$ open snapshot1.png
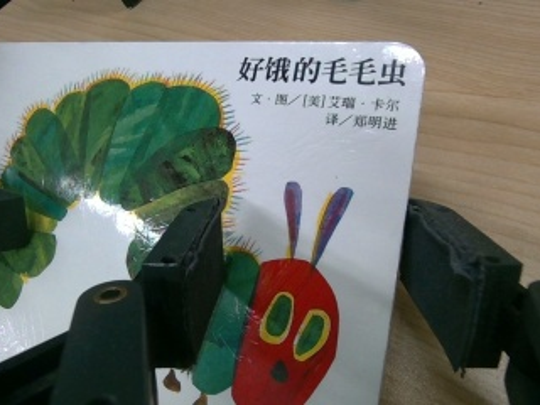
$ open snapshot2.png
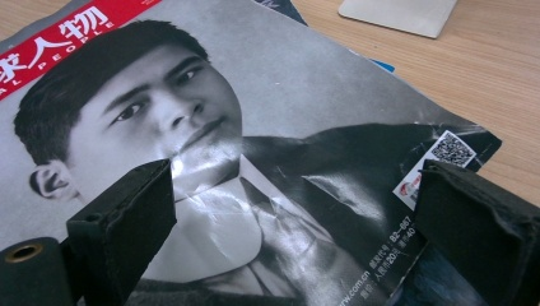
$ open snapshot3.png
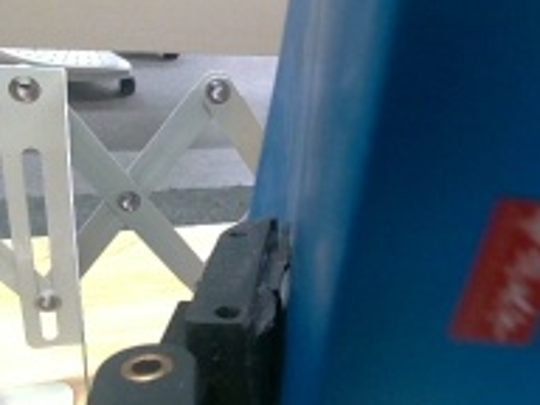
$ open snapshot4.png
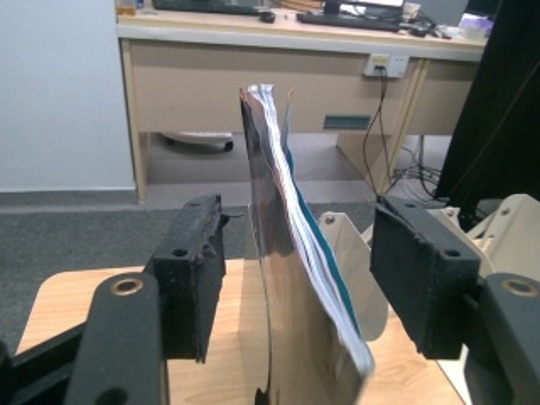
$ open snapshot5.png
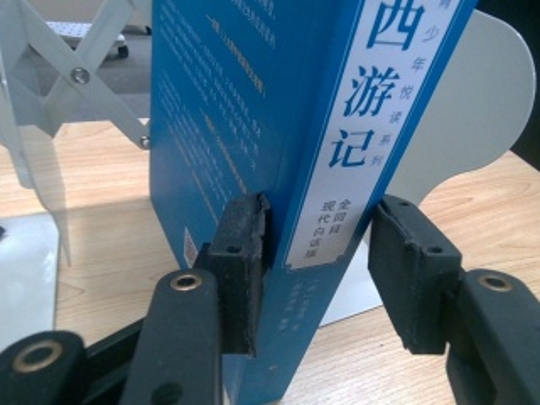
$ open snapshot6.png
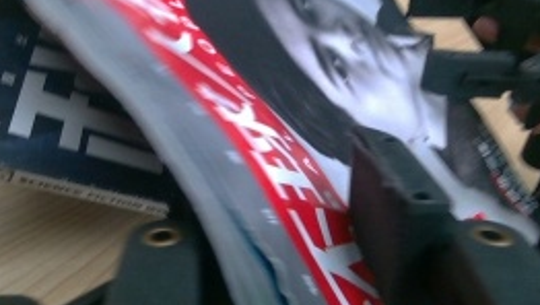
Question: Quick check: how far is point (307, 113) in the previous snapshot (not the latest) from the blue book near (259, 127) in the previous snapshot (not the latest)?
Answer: 21 mm

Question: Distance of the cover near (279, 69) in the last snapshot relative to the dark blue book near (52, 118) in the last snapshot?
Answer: 89 mm

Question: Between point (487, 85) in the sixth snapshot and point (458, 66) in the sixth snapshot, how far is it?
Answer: 19 mm

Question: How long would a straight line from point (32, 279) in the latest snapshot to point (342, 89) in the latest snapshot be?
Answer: 140 mm

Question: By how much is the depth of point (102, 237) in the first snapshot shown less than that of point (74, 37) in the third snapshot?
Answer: 1273 mm

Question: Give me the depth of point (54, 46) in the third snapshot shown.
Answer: 1377 mm

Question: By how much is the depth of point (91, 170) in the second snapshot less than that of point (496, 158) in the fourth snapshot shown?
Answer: 1352 mm

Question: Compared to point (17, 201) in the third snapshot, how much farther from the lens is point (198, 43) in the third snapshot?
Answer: 1210 mm

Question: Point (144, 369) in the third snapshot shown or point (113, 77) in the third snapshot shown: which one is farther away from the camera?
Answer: point (113, 77) in the third snapshot shown

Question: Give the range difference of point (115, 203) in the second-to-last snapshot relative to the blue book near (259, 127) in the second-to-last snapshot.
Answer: 182 mm

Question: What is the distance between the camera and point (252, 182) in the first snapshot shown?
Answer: 93 mm

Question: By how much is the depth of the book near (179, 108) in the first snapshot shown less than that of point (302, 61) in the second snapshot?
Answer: 35 mm

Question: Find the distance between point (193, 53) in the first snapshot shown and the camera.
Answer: 109 mm

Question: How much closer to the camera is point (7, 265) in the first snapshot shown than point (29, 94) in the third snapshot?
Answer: 98 mm

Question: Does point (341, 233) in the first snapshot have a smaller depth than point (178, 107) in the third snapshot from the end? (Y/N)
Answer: Y

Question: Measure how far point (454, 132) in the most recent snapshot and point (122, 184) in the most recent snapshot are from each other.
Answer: 192 mm

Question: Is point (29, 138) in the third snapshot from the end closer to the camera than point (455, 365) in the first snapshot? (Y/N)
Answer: N

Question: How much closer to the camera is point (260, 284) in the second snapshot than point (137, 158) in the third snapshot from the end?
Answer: 1420 mm

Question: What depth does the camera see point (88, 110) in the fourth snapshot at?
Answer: 1343 mm

